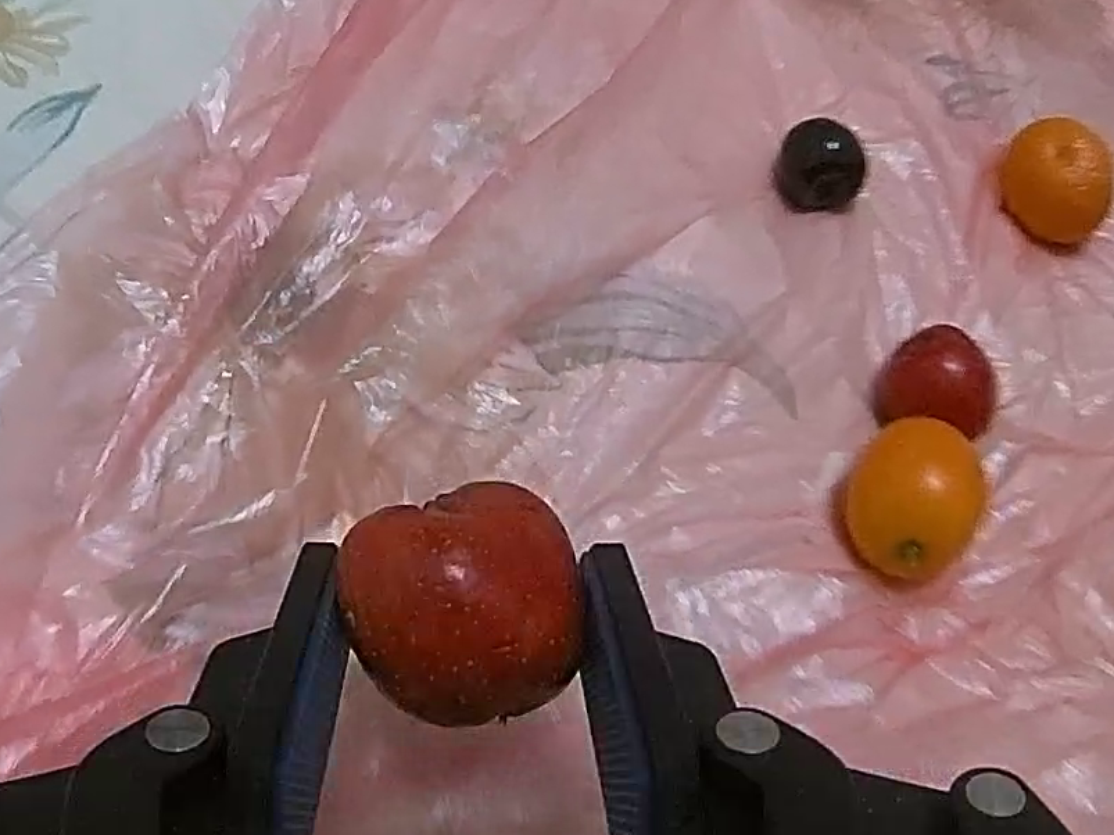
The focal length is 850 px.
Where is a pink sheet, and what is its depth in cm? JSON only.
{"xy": [314, 276], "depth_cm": 20.8}
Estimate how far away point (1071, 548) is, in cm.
17.5
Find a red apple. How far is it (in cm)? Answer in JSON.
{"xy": [459, 619], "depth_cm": 9.5}
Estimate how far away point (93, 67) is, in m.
0.265
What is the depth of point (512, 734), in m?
0.151
